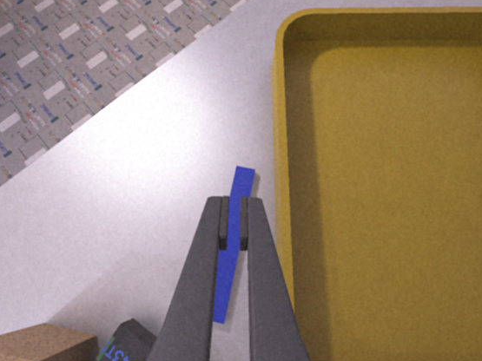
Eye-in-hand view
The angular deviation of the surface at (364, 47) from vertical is 90 deg.
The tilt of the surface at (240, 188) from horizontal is 0 deg.
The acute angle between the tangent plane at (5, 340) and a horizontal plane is 90 deg.
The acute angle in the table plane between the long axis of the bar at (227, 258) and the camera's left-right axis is 78 deg.
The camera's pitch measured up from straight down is 15 deg.
